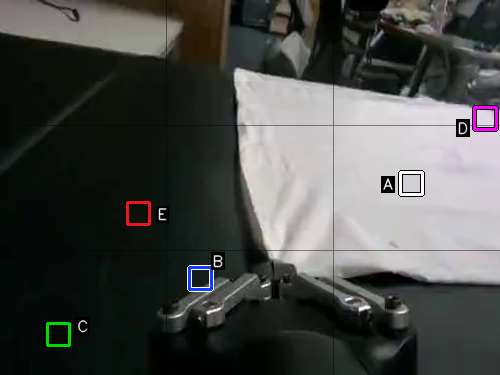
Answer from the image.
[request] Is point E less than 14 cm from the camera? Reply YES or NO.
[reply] NO.
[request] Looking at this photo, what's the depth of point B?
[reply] About 22.2 cm.
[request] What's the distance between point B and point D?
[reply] About 61.2 cm.
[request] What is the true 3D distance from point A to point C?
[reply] About 34.0 cm.
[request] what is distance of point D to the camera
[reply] About 59.0 cm.
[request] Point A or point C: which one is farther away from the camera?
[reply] Point A.
